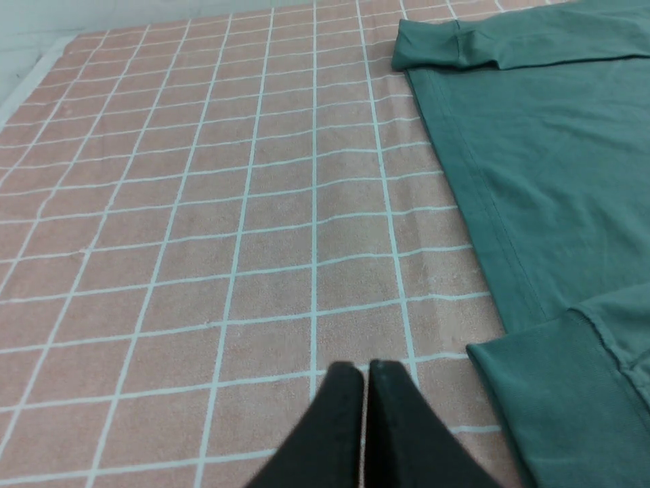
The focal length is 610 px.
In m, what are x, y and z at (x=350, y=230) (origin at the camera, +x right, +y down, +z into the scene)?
(0.016, -0.008, 0.375)

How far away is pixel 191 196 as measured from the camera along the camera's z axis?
1.377 ft

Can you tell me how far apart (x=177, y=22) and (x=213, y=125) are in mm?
249

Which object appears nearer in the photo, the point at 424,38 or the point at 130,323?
the point at 130,323

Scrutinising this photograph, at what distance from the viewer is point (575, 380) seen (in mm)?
265

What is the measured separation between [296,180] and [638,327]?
234mm

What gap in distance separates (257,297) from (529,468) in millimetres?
166

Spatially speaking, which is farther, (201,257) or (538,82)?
(538,82)

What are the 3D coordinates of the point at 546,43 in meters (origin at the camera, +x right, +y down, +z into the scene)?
(0.190, -0.172, 0.521)

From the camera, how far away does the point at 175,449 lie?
27.1 cm

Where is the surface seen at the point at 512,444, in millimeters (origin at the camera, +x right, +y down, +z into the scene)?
(78, 83, 251)

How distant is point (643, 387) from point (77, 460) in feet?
0.812

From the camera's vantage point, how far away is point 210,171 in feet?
1.449

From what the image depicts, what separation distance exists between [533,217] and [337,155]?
5.95 inches

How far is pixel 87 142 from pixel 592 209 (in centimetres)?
37.4

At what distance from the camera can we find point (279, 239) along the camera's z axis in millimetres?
375

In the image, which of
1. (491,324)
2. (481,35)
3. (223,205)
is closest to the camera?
(491,324)

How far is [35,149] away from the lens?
48.9 centimetres

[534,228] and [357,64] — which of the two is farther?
[357,64]

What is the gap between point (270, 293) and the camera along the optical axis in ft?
1.114

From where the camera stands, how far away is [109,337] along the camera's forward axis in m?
0.327

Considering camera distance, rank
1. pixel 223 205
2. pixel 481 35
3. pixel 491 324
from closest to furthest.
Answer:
pixel 491 324 < pixel 223 205 < pixel 481 35

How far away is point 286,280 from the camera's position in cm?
34.7
